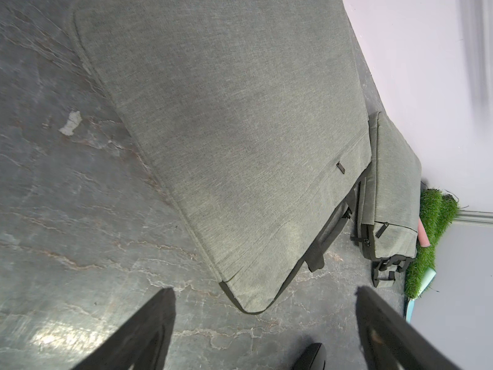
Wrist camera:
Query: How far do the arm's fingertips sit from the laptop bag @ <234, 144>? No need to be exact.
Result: Around 0.13 m, I'd say.
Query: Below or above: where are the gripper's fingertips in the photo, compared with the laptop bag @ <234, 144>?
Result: The gripper's fingertips appear below the laptop bag @ <234, 144> in the photo.
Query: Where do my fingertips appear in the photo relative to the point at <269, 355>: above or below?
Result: In the photo, the fingertips are above the point at <269, 355>.
